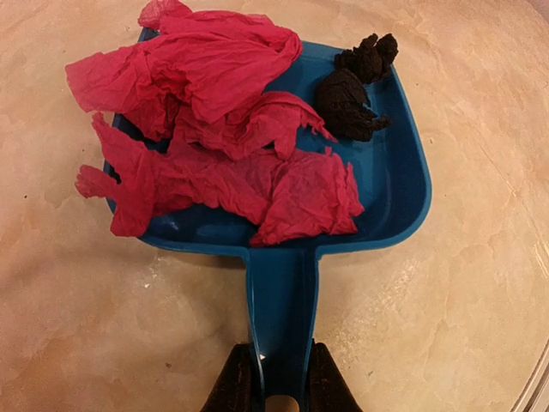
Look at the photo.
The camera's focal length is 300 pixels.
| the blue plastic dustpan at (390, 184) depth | 12.1 cm. |
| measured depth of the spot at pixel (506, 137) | 15.7 cm. |
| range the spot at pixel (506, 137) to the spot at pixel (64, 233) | 24.9 cm. |
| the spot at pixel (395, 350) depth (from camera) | 10.8 cm. |
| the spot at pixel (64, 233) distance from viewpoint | 9.8 cm. |
